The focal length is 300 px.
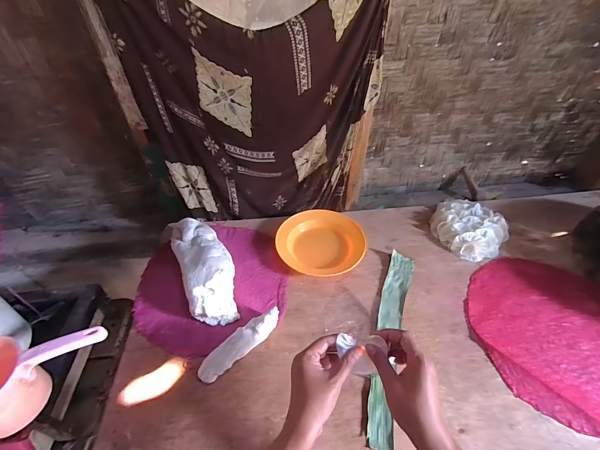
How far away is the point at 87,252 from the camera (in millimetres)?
1020

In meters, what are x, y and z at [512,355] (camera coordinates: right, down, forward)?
(0.409, 0.251, 0.573)

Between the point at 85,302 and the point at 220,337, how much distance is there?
39.9 cm

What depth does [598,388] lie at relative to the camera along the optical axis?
0.525 m

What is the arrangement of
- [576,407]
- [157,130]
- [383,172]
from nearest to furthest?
[576,407] < [157,130] < [383,172]

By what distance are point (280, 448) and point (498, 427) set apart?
1.253 ft

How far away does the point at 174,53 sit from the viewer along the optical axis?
57.3 cm

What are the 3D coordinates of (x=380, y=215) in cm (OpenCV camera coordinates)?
(23.5, -2.8, 87.2)

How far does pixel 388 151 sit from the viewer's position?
964 mm

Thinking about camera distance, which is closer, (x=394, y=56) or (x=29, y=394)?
(x=29, y=394)

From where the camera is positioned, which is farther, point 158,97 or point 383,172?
point 383,172

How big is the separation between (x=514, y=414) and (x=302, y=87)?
0.727 metres

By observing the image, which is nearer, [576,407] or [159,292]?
[576,407]

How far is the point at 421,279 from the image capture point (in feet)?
2.319

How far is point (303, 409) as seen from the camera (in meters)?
0.356

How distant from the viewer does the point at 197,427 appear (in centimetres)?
48.3

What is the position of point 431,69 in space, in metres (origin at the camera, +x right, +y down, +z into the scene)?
(0.352, -0.415, 0.794)

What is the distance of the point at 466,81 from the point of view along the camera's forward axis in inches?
32.58

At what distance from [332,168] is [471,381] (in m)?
0.551

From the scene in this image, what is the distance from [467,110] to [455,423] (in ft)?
2.686

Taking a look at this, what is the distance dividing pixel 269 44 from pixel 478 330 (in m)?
0.712

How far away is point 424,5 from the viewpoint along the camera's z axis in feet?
2.265

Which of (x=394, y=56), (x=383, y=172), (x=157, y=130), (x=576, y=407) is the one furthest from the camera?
(x=383, y=172)
